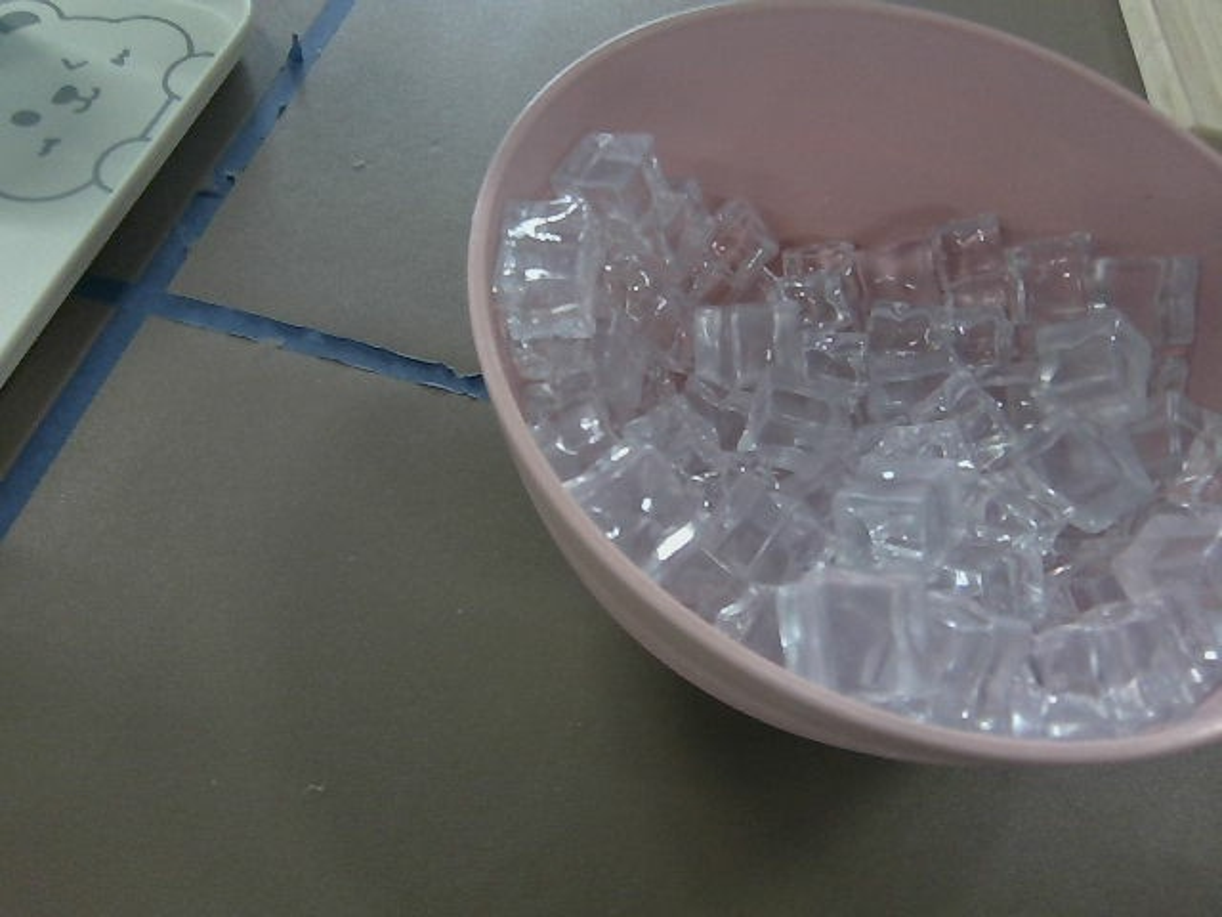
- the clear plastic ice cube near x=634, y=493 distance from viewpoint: 7.1 in.
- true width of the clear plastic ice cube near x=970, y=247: 0.8 in.
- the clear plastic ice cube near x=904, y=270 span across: 0.9 in.
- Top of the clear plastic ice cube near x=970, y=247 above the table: 2.3 in.
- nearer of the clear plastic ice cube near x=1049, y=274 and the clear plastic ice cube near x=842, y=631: The clear plastic ice cube near x=842, y=631.
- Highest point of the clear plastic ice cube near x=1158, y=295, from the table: 3.0 in.
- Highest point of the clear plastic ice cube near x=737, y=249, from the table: 2.1 in.
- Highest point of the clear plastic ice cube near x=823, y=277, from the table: 2.1 in.
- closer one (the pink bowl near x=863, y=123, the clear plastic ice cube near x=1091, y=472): The clear plastic ice cube.
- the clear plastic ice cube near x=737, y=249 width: 0.7 in.
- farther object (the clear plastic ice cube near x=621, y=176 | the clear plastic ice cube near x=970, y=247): The clear plastic ice cube near x=970, y=247.
